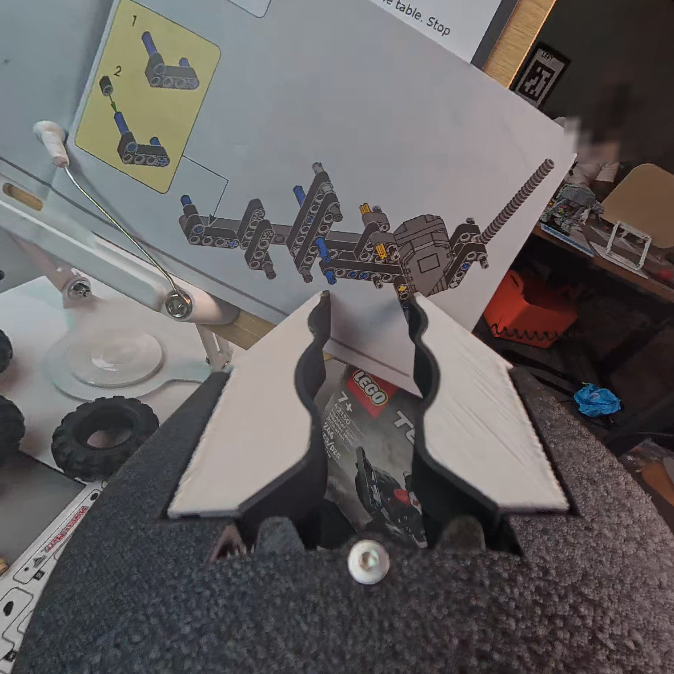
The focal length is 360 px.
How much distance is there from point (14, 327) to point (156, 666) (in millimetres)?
349

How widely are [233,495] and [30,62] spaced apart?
19.9 centimetres

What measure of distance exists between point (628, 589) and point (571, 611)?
0.013 meters

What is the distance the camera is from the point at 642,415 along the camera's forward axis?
1.139 ft

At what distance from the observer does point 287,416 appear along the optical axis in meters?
0.082

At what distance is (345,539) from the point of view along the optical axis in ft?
0.873

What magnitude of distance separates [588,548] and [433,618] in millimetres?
29

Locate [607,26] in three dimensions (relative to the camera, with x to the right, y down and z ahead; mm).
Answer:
(1969, -2254, 2366)

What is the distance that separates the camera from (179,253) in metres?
0.159

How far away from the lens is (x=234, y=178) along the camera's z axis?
14.8 centimetres

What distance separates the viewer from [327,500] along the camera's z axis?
11.16 inches

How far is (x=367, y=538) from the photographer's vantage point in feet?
0.831

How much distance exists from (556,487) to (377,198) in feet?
0.375

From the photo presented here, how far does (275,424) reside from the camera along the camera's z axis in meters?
0.080

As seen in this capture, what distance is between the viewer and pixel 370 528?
0.816ft

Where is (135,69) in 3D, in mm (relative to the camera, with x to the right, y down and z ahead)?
(-78, -106, 149)

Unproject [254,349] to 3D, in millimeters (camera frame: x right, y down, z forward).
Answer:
(-23, 3, 105)

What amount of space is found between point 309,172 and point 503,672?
0.148 meters
